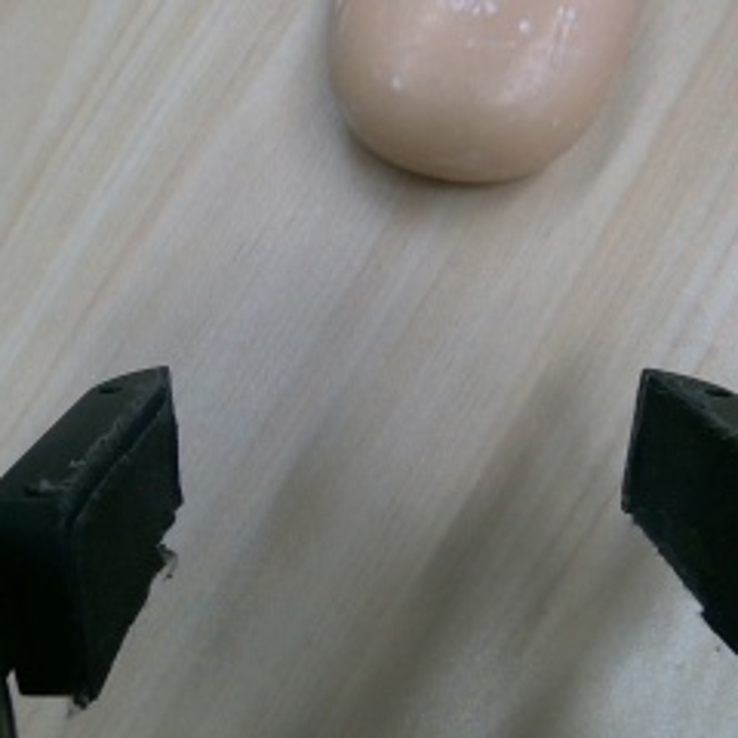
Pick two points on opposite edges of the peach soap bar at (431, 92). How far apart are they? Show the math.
Physical size ≈ 4.9 cm
Edges: (336, 92), (607, 92)
Apparent size = 607 − 336 = 271 px
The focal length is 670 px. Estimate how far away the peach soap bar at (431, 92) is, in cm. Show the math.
Distance from the camera = focal length × physical size ÷ apparent size = 670 × 4.9 ÷ 271 = 12.1 cm
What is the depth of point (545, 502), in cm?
12.5
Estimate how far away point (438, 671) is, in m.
0.122
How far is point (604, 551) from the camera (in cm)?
12.2
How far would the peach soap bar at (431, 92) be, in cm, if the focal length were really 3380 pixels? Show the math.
Distance from the camera = focal length × physical size ÷ apparent size = 3380 × 4.9 ÷ 271 = 61.1 cm
